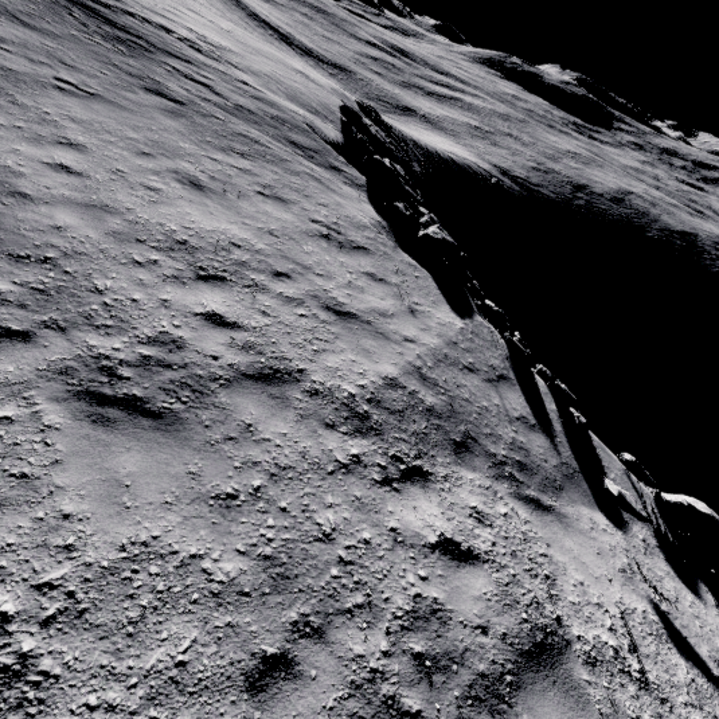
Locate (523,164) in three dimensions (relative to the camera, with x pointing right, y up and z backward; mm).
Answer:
(27191, 32571, -74743)

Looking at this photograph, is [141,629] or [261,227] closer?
[141,629]

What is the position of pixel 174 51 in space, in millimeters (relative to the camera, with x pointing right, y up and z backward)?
(-6557, 10814, -14952)

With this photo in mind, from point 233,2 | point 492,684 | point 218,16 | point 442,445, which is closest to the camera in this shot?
point 492,684

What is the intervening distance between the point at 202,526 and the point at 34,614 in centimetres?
128

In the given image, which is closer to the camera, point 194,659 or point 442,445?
point 194,659

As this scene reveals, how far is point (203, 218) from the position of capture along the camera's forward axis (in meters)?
7.68

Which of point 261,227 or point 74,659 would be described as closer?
point 74,659

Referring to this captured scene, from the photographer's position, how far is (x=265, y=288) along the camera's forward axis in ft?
22.8

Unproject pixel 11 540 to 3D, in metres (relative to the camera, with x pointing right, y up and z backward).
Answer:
(-2.62, -1.37, -3.04)

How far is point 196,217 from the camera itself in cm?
761

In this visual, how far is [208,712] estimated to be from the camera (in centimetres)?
284

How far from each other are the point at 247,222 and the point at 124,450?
5605 mm

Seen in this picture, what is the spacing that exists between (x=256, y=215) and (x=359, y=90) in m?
72.2

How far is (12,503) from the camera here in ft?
10.6

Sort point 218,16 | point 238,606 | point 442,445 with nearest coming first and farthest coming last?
1. point 238,606
2. point 442,445
3. point 218,16

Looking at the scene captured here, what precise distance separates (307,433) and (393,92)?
89804mm

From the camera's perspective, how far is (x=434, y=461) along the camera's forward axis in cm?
597

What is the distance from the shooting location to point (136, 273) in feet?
19.1

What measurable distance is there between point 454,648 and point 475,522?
1.67 metres

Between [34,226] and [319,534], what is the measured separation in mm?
5568

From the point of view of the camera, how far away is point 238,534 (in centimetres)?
381

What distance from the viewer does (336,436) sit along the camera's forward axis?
5196 millimetres
